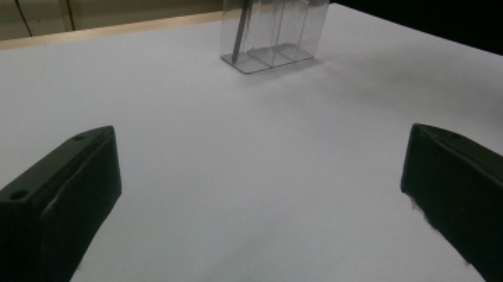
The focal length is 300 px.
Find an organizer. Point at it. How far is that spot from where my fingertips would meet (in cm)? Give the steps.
Where the fingertips would meet: pixel (256, 137), depth ≈ 11.4 cm
Organizer: pixel (274, 9), depth ≈ 32.9 cm
Forward = object depth - fingertip depth = 32.9 - 11.4 = 21.5 cm
Right of the fingertips ≈ 3.7 cm
Down from the fingertips ≈ -12.6 cm
Distance = sqrt(forward^2 + right^2 + down^2) = sqrt(21.5^2 + 3.7^2 + (-12.6)^2) = 25.2 cm
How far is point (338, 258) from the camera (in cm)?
17.8
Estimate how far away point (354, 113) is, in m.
0.314
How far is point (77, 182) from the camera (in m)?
0.069
